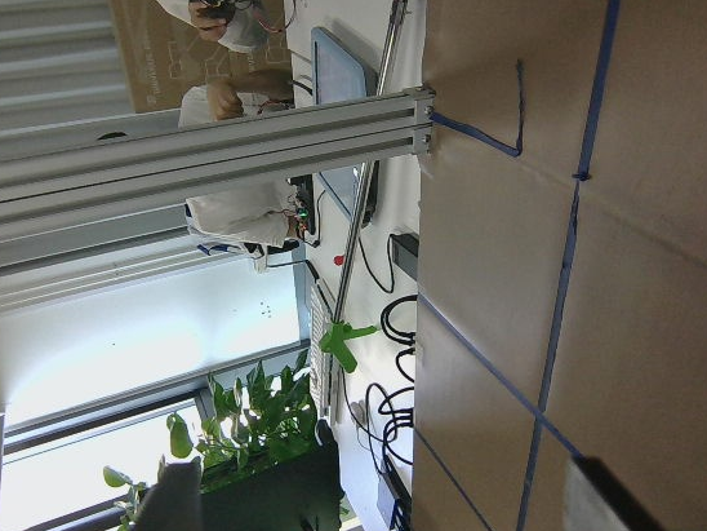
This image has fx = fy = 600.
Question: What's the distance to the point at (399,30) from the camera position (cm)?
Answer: About 76.3cm from the camera.

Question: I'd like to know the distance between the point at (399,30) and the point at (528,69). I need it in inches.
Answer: I'd say 12.5in.

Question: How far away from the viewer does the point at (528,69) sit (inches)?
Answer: Roughly 19.3in.

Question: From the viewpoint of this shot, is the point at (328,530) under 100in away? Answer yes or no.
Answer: yes

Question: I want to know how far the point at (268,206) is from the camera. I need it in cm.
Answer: 167.6cm from the camera.

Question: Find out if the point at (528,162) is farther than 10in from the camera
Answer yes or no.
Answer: yes

